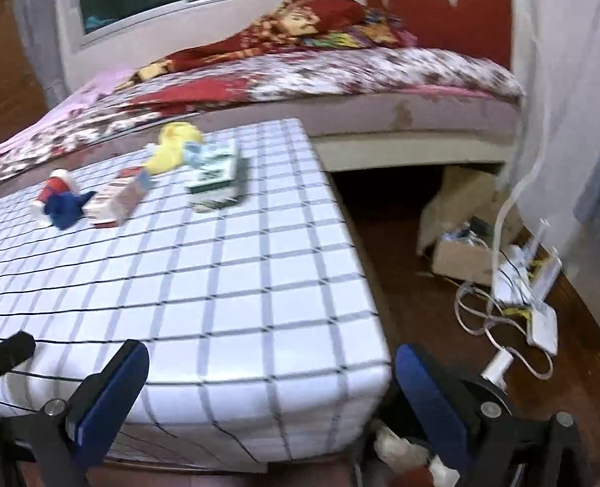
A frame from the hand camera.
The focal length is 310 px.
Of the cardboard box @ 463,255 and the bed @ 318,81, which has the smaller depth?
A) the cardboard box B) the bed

B) the bed

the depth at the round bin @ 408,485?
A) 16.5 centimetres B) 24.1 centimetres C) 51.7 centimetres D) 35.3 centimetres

D) 35.3 centimetres

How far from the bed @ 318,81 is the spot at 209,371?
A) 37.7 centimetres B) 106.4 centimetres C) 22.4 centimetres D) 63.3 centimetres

D) 63.3 centimetres

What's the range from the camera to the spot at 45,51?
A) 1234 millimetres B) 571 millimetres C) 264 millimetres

A) 1234 millimetres

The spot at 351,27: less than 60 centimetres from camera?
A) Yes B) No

B) No

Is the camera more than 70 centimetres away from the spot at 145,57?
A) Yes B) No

A) Yes

